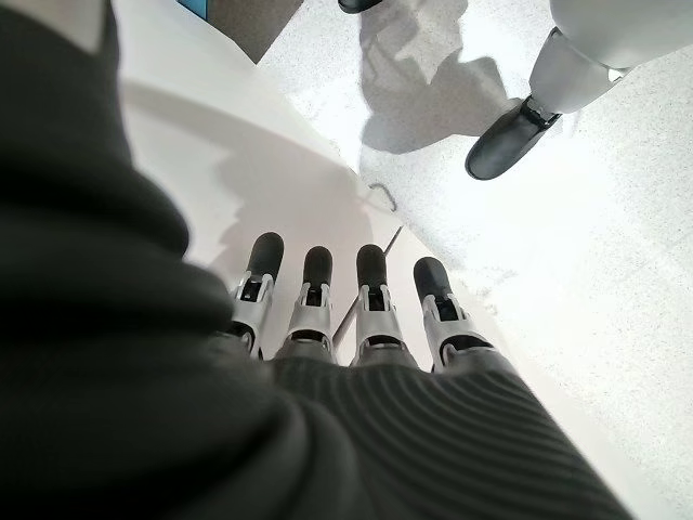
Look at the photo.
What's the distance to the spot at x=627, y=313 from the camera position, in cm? 49.0 cm
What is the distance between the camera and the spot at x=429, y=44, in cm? 48.9 cm
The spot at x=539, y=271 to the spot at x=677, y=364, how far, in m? 0.248 m
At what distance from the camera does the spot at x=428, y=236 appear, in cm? 55.7 cm
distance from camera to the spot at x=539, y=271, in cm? 51.7 cm
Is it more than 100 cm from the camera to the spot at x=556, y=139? No
